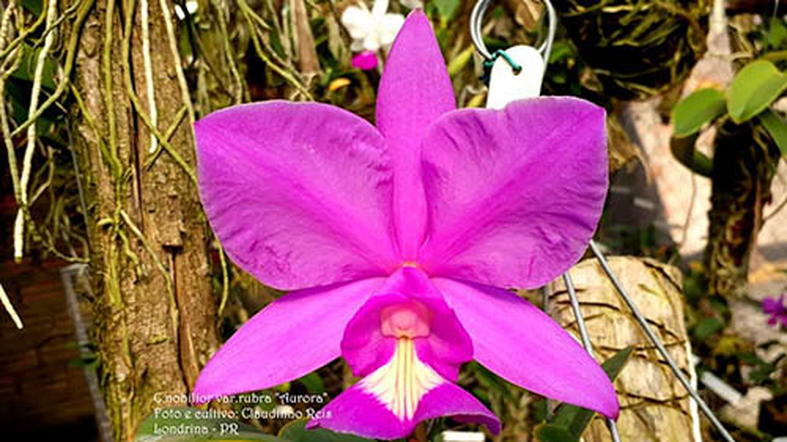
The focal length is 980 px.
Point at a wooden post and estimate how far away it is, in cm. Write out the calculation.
Pixel: (622, 331)
Opposite edges: (609, 258), (663, 439)
Size in pixels = sqrt((663 - 609)^2 + (439 - 258)^2) = 189 px
Actual size: about 6.9 cm
Distance from the camera = focal length * actual size / size in pixels = 980 * 6.9 / 189 = 35.8 cm
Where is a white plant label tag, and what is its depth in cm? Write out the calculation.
Pixel: (513, 81)
Opposite edges: (487, 107), (537, 51)
Size in pixels = sqrt((537 - 487)^2 + (107 - 51)^2) = 75 px
Actual size: about 1.9 cm
Distance from the camera = focal length * actual size / size in pixels = 980 * 1.9 / 75 = 24.8 cm
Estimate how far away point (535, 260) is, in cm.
22.3
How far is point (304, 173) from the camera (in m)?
0.222
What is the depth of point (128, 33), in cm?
29.7
